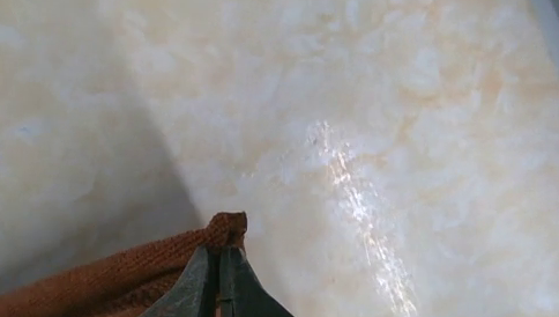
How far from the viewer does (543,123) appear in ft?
1.048

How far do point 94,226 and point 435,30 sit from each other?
0.239 metres

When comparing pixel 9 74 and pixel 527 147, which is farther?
pixel 527 147

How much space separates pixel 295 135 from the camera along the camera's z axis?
0.307m

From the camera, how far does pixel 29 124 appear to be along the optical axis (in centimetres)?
29.4

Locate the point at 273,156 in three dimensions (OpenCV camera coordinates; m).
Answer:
(-0.005, -0.001, 0.306)

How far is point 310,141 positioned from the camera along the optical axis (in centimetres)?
30.8

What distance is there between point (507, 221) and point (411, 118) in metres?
0.088

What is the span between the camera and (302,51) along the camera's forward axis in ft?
1.005

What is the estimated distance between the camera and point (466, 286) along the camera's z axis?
0.319 metres

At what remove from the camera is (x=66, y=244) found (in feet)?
0.976

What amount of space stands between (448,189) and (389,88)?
0.235ft

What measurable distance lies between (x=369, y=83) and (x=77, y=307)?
0.209 meters

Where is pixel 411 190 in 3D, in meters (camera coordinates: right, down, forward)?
(0.080, 0.020, 0.314)

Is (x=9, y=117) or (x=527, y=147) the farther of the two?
(x=527, y=147)

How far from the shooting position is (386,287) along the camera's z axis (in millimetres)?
314

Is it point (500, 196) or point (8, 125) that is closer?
point (8, 125)

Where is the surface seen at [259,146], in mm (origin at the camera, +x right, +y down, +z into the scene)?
(-13, -7, 306)

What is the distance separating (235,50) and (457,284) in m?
0.200

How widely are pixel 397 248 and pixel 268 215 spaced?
0.083m

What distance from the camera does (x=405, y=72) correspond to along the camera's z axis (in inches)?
12.27
